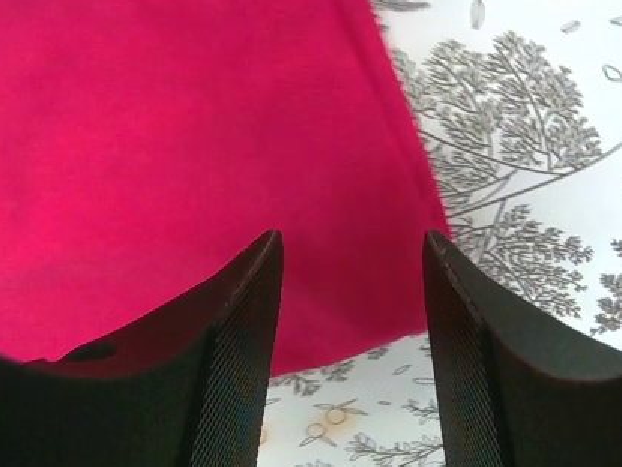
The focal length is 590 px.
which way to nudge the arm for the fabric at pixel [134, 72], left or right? Left
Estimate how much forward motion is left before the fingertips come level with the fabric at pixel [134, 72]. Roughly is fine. Around 4cm
